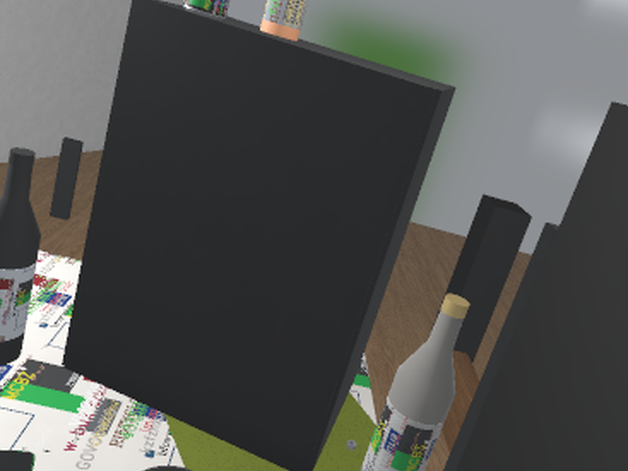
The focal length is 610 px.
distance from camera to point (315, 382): 78 cm.
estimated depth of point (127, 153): 78 cm.
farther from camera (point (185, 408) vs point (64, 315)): Point (64, 315).
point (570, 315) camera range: 109 cm.
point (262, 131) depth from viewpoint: 72 cm.
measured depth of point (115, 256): 82 cm.
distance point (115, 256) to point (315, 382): 31 cm.
